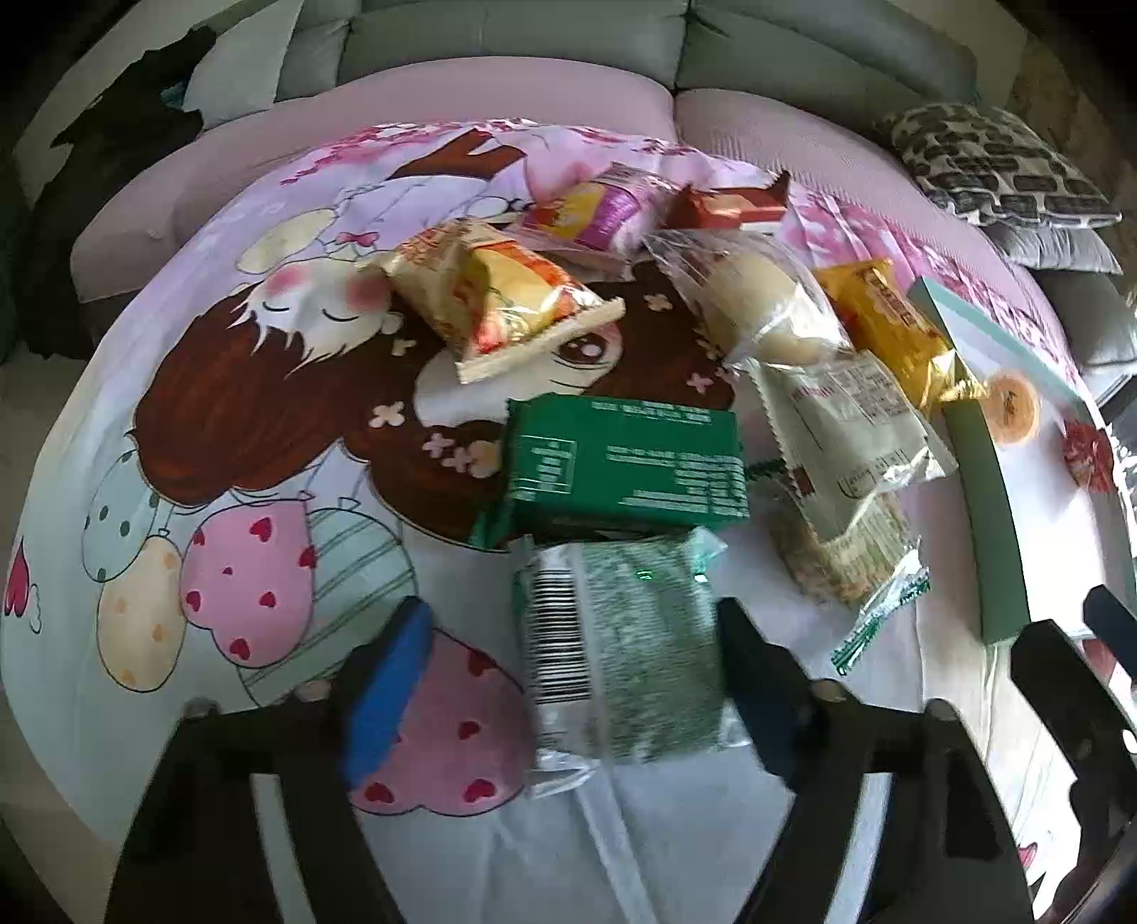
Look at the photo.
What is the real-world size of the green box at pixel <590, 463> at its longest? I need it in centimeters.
about 6.8 cm
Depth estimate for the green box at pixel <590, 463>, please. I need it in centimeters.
about 12.1 cm
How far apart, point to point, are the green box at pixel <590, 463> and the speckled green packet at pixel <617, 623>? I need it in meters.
about 0.045 m
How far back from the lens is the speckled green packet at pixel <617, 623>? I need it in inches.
about 3.9 in
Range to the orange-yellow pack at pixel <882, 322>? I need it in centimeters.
about 15.0 cm
